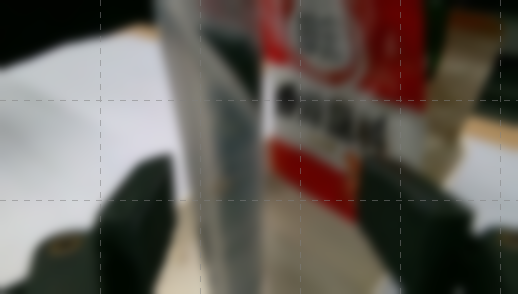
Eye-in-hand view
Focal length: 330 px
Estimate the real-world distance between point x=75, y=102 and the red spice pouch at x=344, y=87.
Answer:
Looks like 41.7 centimeters.
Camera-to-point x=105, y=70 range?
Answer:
Estimated at 53.5 centimeters.
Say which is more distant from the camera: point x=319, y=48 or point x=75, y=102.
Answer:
The more distant is point x=75, y=102.
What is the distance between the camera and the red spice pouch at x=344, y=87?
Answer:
Its depth is about 19.4 centimeters.
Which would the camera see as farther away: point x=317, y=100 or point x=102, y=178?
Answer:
That would be point x=102, y=178.
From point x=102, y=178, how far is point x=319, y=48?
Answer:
Best guess: 26.2 centimeters.
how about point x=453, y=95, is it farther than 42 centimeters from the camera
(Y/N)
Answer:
N.
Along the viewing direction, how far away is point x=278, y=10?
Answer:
Approximately 21.6 centimeters.
